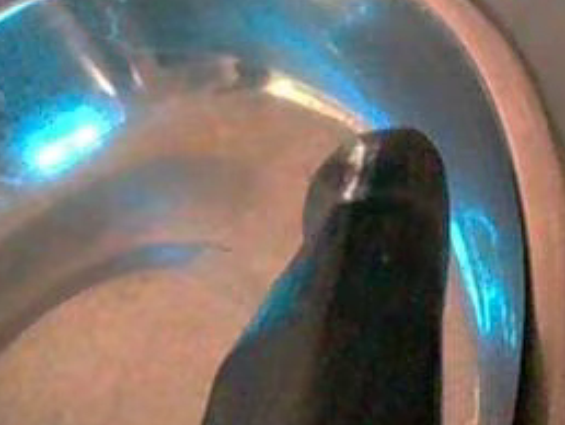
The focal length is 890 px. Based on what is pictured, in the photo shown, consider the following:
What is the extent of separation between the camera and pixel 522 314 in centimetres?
7.9

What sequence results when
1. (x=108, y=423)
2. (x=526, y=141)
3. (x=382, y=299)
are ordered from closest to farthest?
(x=382, y=299) → (x=526, y=141) → (x=108, y=423)

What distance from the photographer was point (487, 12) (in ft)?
0.376

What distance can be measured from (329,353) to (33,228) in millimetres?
132

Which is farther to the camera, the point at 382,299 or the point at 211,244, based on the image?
the point at 211,244

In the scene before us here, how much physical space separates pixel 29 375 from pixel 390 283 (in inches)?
4.55

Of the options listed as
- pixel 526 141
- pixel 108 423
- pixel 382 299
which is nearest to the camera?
pixel 382 299

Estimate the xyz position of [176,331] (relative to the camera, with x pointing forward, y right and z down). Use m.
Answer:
(0.156, -0.017, 0.019)

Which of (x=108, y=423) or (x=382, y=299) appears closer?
(x=382, y=299)

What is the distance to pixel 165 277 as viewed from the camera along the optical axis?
0.166 meters

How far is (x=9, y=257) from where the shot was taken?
18.8 cm

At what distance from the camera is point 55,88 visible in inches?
7.28

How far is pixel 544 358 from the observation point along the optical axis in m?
0.073

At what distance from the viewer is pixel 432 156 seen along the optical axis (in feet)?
0.311

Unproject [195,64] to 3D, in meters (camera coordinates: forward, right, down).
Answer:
(0.171, -0.016, -0.028)

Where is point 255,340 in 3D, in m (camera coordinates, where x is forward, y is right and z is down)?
(0.073, -0.002, 0.010)

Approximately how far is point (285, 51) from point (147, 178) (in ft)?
0.129

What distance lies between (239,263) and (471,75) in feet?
0.203

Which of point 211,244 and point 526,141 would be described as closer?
point 526,141

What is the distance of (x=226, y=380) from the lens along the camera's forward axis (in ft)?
0.236

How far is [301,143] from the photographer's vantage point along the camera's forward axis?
158 mm

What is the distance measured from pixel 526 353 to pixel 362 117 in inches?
3.13
